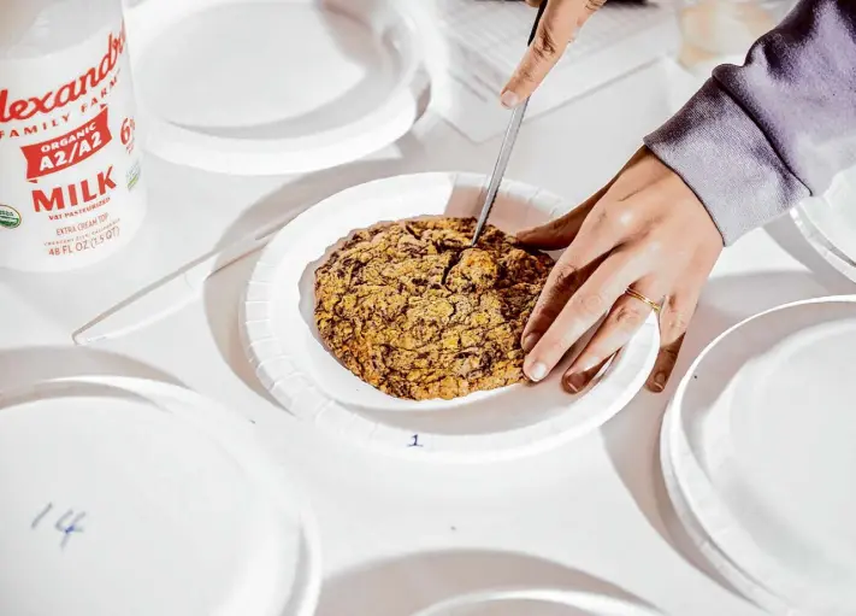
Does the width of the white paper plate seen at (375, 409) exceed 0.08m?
yes
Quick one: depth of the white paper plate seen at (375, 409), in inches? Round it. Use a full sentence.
Relative to the camera, the white paper plate seen at (375, 409) sits at a depth of 30in.
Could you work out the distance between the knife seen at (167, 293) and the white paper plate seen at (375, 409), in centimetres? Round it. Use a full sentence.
The distance from the knife seen at (167, 293) to the white paper plate seen at (375, 409) is 15cm.
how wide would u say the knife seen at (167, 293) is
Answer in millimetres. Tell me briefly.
For the knife seen at (167, 293), the width is 19mm.
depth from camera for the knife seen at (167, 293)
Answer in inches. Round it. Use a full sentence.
Along the camera's viewing axis, the knife seen at (167, 293) is 32in out.
